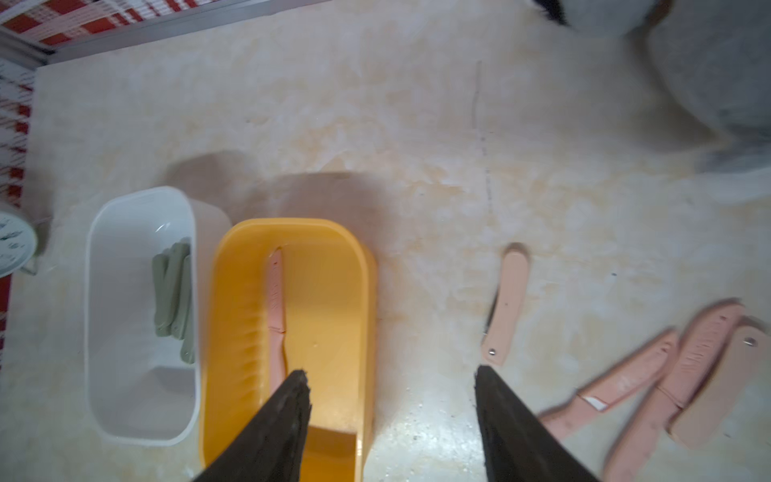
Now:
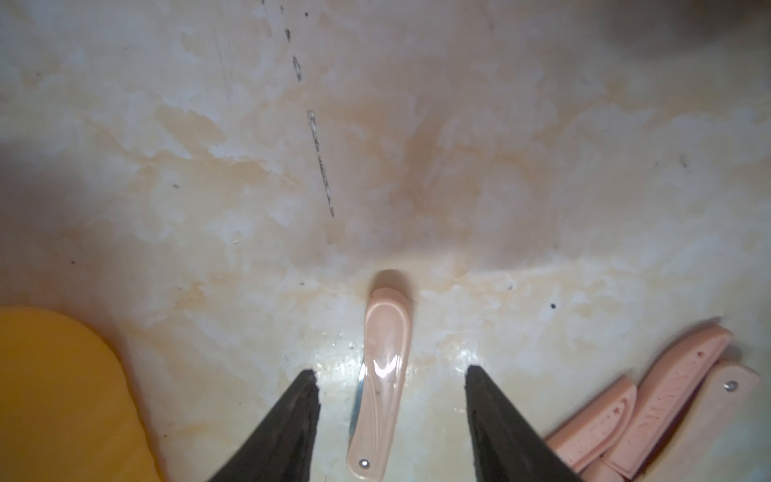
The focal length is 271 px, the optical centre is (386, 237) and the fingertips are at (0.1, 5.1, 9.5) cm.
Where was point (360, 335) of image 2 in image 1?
[496, 276]
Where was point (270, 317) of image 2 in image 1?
[451, 259]
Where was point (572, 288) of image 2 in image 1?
[626, 265]
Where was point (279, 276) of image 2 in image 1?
[459, 239]
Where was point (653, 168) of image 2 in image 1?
[671, 203]
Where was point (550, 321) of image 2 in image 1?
[613, 284]
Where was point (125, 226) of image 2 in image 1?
[395, 209]
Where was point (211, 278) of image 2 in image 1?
[426, 237]
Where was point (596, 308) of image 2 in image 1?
[644, 279]
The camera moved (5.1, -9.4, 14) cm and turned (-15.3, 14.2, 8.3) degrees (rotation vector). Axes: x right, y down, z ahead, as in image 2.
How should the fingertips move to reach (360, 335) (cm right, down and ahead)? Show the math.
In image 1: (496, 276)
Lens distortion: small
Without the rotation = (496, 276) rotated by (15.3, -14.2, -8.3) degrees = (423, 192)
Disparity in y = 192 - 335 = -143 px
Pixels from centre = 192 - 237 = -45 px
Depth = (focal length * move down - pixels from centre * move ahead) / disparity = (271 * (-9.4) - (-45) * 14) / (-143) = (-2547.4 - (-630)) / (-143) = -1917.4 / (-143) = 13.4 cm
Right of the camera: about -1.3 cm
Down from the camera: about 4.5 cm
Offset = (right, down, depth) - fingertips = (-1.3, 4.5, 13.4) - (0.1, 5.1, 9.5) = (-1.4, -0.6, 3.9) cm
If I closed now, would that point be between the fingertips? no
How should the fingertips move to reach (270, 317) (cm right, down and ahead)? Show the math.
In image 1: (451, 259)
Lens distortion: small
Without the rotation = (451, 259) rotated by (15.3, -14.2, -8.3) degrees = (380, 182)
Disparity in y = 182 - 317 = -135 px
Pixels from centre = 182 - 237 = -55 px
Depth = (focal length * move down - pixels from centre * move ahead) / disparity = (271 * (-9.4) - (-55) * 14) / (-135) = (-2547.4 - (-770)) / (-135) = -1777.4 / (-135) = 13.2 cm
Right of the camera: about -5.7 cm
Down from the camera: about 3.6 cm
Offset = (right, down, depth) - fingertips = (-5.7, 3.6, 13.2) - (0.1, 5.1, 9.5) = (-5.8, -1.5, 3.7) cm
If I closed now, would that point be between the fingertips? no
